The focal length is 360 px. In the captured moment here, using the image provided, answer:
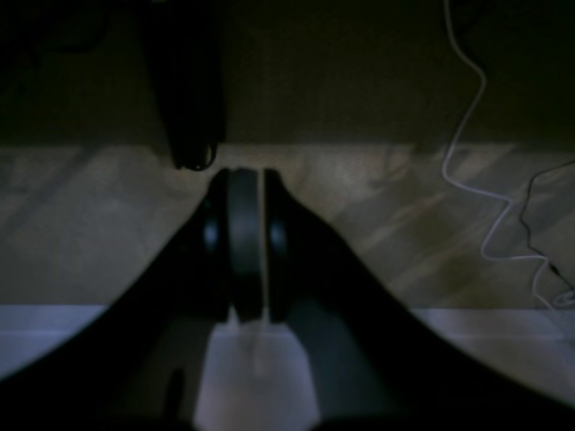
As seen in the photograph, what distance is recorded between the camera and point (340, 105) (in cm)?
64.7

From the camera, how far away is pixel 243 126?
0.656m

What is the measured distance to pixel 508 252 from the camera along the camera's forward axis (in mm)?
980

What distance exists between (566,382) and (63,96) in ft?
4.584

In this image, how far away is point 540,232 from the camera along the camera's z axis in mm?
932

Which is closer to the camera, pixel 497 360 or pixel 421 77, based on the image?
pixel 421 77

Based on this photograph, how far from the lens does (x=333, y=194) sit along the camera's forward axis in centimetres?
78.9

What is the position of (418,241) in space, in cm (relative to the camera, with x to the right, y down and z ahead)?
(32.0, 6.4, 91.7)

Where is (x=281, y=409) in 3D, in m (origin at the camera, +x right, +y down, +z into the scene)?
(-0.016, 0.487, 0.897)

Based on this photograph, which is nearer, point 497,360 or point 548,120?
point 548,120

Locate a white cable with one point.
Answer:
[508,202]

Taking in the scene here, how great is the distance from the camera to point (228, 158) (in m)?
0.700

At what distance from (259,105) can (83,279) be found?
0.677 meters

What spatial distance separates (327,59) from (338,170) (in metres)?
0.228

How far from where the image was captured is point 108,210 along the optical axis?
0.770 meters

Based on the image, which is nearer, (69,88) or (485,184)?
(69,88)

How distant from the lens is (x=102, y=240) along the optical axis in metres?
0.831

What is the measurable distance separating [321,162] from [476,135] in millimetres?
294
